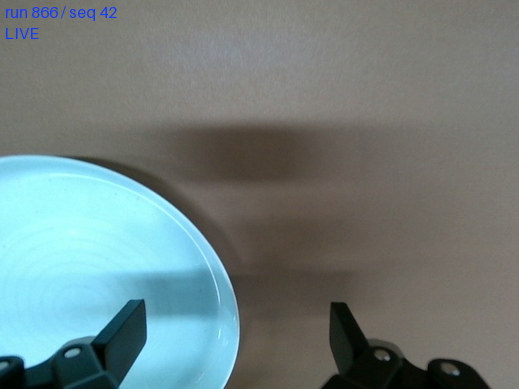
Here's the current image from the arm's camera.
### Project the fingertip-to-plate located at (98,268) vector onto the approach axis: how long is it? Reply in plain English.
Along where the gripper points, the separation between its tips and the plate located at (98,268) is 0.015 m.

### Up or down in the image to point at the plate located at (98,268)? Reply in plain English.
In the gripper's camera frame, the direction toward the plate located at (98,268) is up.

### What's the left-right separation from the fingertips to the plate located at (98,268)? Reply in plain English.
The horizontal offset in the image from the tool tip to the plate located at (98,268) is 0.081 m to the left.

